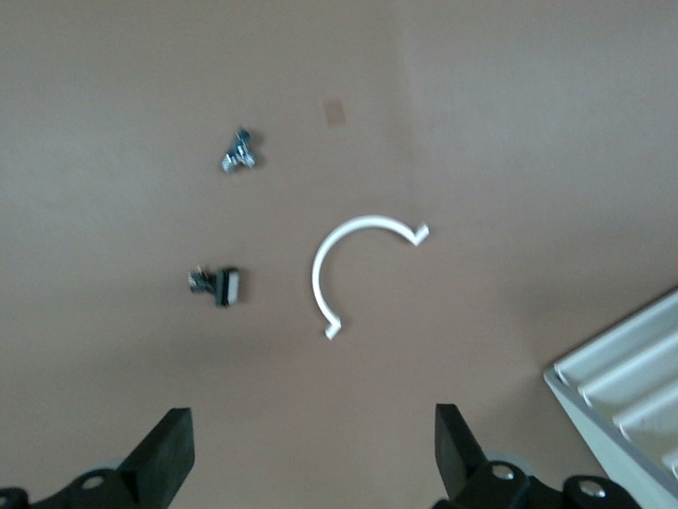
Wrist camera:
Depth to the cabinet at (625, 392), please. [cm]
The camera is separated from the cabinet at (625, 392) by 49.9 centimetres.
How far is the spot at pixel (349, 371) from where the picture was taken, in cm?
From the viewpoint of this photo, the spot at pixel (349, 371) is 58.7 centimetres away.
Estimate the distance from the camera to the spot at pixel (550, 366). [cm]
In camera coordinates, the spot at pixel (550, 366) has a depth of 58.7 centimetres.
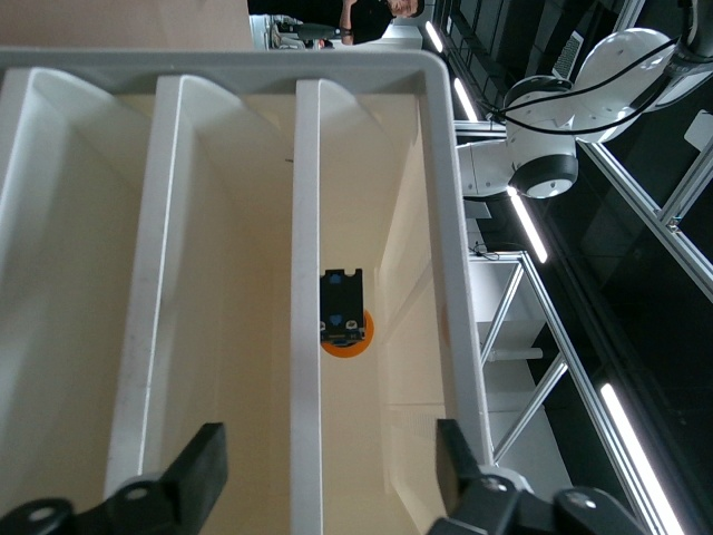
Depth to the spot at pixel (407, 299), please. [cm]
The camera is separated from the spot at pixel (407, 299) by 30.1 centimetres.
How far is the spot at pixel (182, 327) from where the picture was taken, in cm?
From the viewpoint of this photo, the spot at pixel (182, 327) is 20.7 centimetres away.
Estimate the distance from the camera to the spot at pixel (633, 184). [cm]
In camera coordinates, the spot at pixel (633, 184) has a depth of 127.1 centimetres.
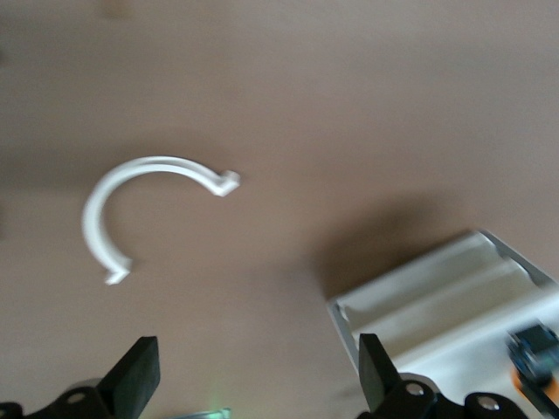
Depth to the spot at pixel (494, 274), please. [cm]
The camera is separated from the spot at pixel (494, 274) by 46.3 centimetres.
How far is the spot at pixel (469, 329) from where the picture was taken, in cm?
From the viewpoint of this photo, the spot at pixel (469, 329) is 43.2 centimetres away.
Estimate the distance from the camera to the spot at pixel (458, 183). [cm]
In camera coordinates, the spot at pixel (458, 183) has a depth of 48.2 centimetres.
